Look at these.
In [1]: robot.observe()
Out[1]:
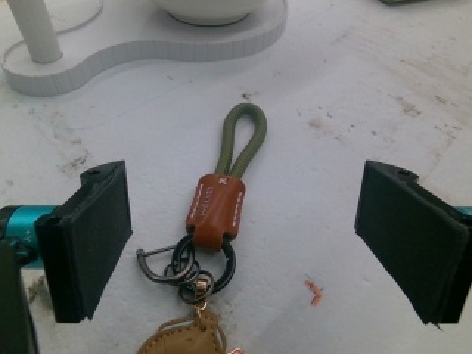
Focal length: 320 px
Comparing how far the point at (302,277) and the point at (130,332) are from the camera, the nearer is the point at (130,332).
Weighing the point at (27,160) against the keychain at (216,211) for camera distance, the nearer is the keychain at (216,211).
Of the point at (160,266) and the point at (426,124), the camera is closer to the point at (160,266).
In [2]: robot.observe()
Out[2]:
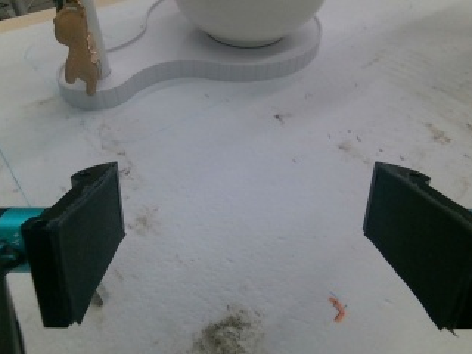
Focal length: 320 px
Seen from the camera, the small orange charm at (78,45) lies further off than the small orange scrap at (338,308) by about 35 millimetres.
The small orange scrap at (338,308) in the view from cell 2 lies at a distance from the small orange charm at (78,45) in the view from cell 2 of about 205 millimetres.
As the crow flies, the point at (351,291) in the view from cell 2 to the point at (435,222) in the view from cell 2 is 92 millimetres.
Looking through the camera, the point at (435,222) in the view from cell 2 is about 80 millimetres away.
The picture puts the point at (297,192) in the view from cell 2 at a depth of 197 millimetres.
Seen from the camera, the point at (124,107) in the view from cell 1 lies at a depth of 208 millimetres.
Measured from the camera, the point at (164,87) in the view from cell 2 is 253 millimetres away.
